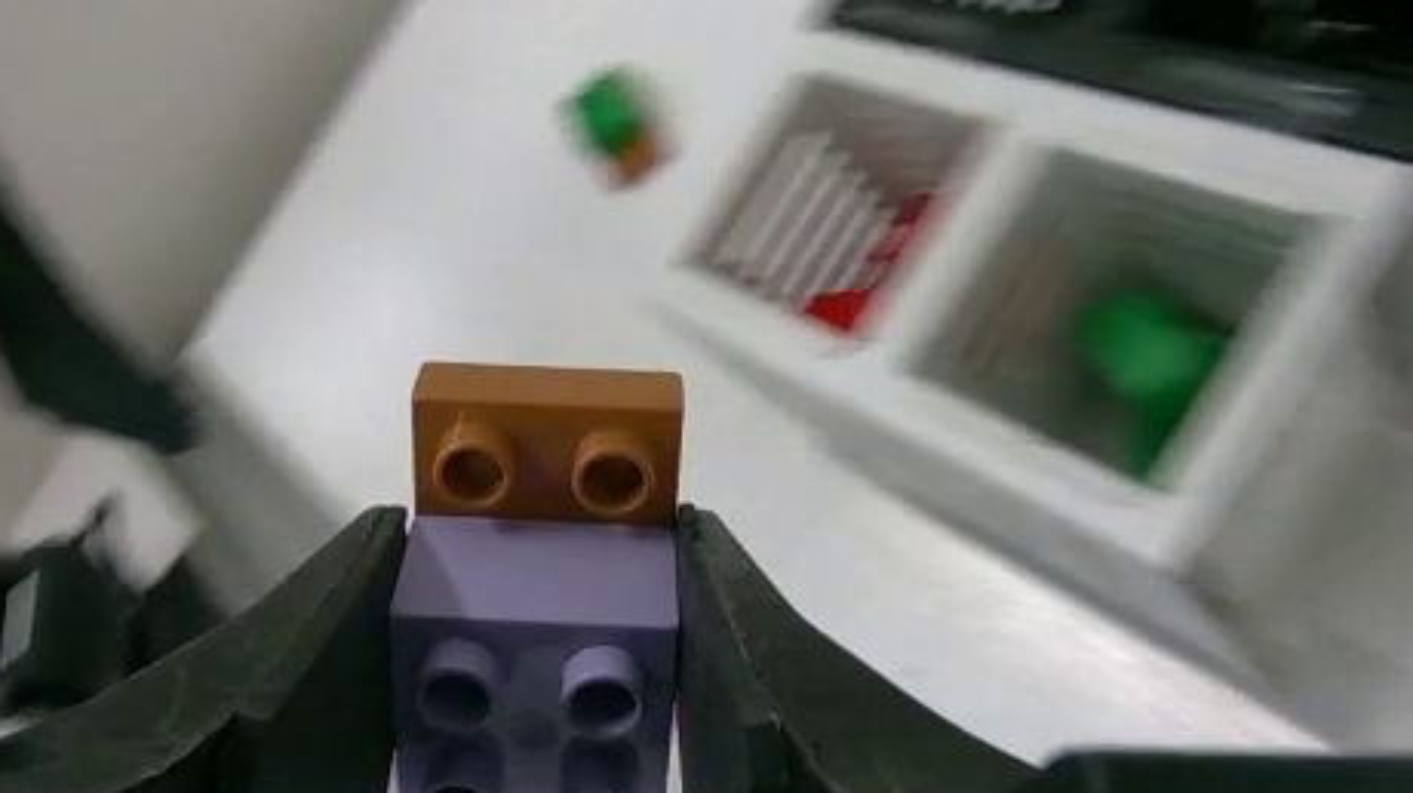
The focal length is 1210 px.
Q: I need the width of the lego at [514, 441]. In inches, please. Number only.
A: 0.7
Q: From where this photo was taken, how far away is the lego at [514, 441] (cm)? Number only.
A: 13.9
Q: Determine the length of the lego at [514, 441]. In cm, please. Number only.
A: 3.1
